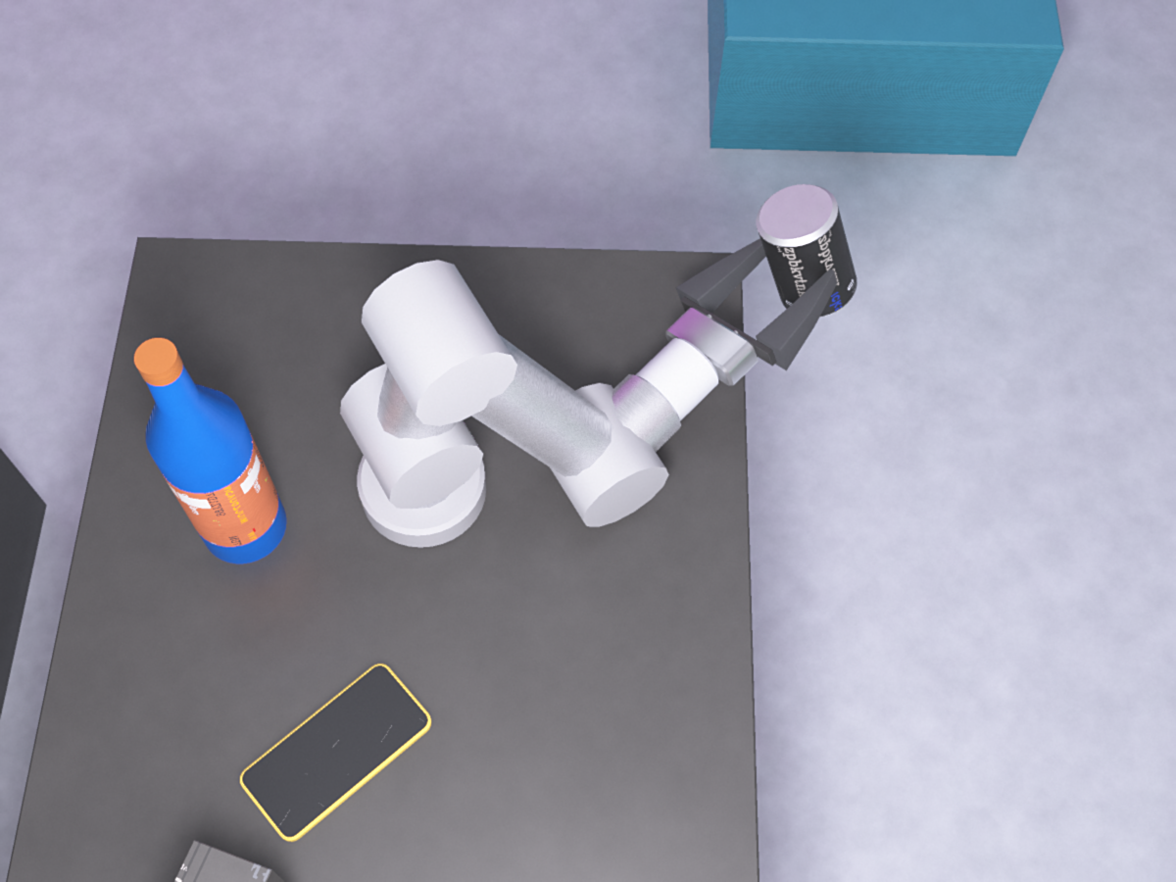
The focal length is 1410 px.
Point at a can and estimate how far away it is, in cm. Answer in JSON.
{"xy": [806, 244], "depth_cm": 123.8}
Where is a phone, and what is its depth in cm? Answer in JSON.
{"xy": [335, 752], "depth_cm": 116.6}
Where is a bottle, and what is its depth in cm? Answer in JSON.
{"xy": [210, 460], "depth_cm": 108.0}
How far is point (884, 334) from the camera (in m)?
2.180
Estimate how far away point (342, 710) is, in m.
1.182
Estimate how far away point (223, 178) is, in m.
2.301
